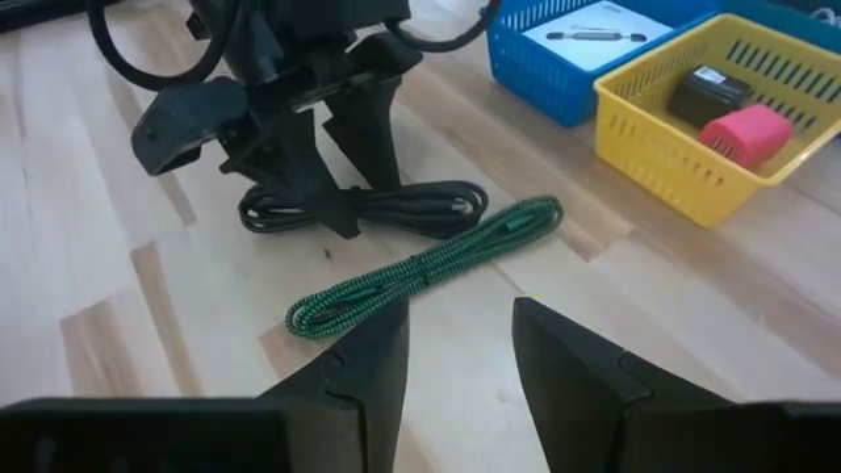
<question>Where does the yellow tray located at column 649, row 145 sit, left or right, with respect to the gripper? Return JSON.</question>
<answer>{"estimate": "right"}</answer>
<question>Where does the small red charger block sit, left or right, with respect to the gripper? Return JSON.</question>
<answer>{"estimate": "right"}</answer>
<question>How much approach distance remains between the fingertips and the yellow tray in cm? Return JSON.</question>
<answer>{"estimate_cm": 16.6}</answer>
